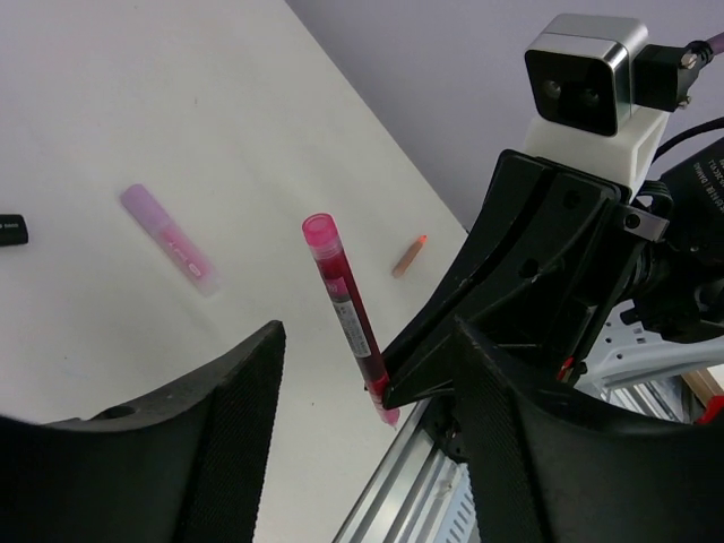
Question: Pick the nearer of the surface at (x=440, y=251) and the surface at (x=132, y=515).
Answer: surface at (x=132, y=515)

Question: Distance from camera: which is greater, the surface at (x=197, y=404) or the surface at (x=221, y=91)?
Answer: surface at (x=221, y=91)

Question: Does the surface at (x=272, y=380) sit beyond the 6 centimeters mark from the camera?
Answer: Yes

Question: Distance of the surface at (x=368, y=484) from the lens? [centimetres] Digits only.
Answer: 42.3

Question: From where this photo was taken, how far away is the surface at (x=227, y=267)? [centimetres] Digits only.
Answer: 42.9

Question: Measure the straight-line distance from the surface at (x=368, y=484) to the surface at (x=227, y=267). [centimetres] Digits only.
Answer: 24.9

